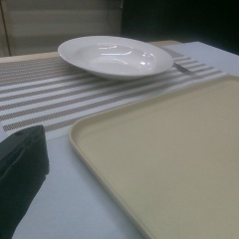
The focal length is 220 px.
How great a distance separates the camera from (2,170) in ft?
0.21

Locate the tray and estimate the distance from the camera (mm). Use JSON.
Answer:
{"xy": [193, 149], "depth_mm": 245}

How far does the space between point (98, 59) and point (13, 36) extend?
118.9cm

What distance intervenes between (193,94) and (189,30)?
84.0 cm

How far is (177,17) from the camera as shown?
1.13m

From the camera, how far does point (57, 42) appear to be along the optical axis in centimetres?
156.1

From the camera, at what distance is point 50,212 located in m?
0.17

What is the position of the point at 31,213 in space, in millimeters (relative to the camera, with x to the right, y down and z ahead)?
(-68, 73, 169)

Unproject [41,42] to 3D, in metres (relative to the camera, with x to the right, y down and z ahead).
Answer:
(-0.534, -0.528, 1.493)

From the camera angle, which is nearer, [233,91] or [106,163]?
[106,163]

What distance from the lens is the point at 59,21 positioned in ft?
4.92

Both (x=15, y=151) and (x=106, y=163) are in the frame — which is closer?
(x=15, y=151)

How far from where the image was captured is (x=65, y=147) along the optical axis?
0.23m

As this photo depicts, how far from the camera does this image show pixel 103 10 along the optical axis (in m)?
1.65

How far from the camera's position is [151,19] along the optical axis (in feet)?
4.25

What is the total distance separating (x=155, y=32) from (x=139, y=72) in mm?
989

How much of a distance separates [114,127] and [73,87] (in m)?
0.12

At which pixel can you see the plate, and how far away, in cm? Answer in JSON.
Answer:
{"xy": [114, 56], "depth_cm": 46.3}

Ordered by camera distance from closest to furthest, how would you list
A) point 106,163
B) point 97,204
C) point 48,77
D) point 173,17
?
point 97,204
point 106,163
point 48,77
point 173,17
